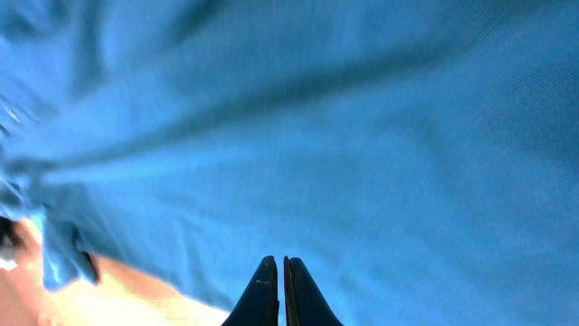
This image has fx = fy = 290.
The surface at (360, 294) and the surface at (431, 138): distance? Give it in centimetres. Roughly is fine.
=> roughly 13 cm
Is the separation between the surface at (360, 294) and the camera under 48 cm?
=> yes
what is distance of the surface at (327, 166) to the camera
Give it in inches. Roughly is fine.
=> roughly 7 in
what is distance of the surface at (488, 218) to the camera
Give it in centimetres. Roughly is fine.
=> roughly 15 cm
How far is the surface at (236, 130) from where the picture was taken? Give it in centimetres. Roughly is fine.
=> roughly 20 cm
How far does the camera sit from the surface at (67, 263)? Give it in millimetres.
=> roughly 427 mm
